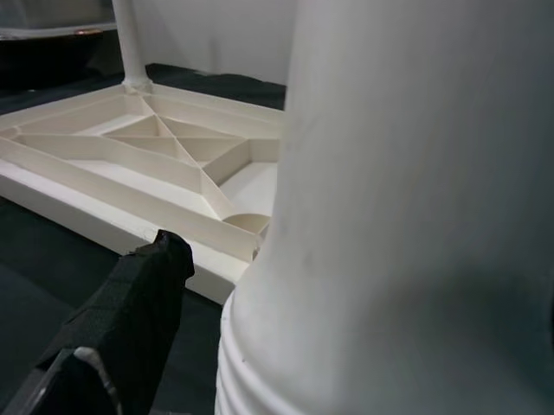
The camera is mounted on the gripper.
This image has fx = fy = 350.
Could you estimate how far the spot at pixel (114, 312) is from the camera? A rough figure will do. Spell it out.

six centimetres

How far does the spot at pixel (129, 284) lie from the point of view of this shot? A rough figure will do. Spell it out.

seven centimetres

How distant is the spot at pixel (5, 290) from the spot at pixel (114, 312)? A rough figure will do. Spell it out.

thirty-one centimetres

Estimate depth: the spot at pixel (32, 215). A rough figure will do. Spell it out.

thirty-seven centimetres

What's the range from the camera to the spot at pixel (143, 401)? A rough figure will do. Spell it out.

seven centimetres

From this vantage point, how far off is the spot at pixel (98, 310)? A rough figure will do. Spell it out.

six centimetres

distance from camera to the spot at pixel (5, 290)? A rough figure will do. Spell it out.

twenty-nine centimetres

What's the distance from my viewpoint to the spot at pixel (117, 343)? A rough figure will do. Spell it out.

six centimetres

